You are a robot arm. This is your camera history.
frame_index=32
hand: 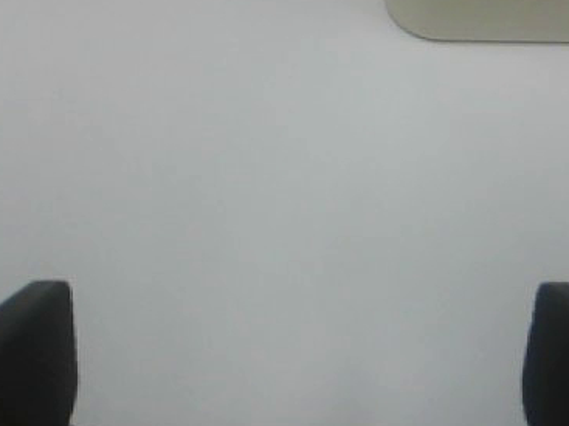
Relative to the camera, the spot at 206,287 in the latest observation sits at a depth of fifteen inches.
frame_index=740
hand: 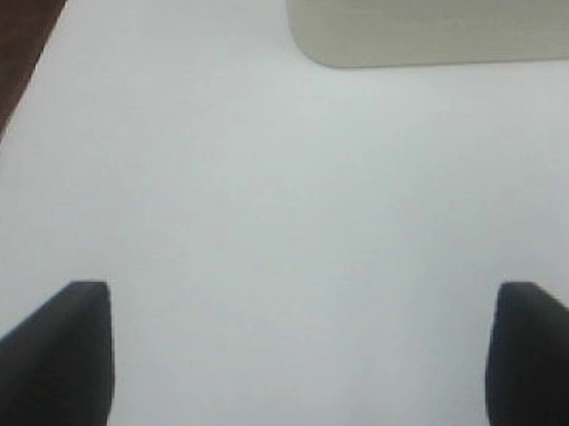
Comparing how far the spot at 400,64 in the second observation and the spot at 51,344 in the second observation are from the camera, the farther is the spot at 400,64 in the second observation.
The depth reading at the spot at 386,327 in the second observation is seventeen inches.
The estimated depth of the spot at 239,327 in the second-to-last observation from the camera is fifteen inches.
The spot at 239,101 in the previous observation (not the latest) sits seventeen inches from the camera.
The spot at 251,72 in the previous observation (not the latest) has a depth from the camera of seventeen inches.
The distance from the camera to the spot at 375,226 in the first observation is sixteen inches.
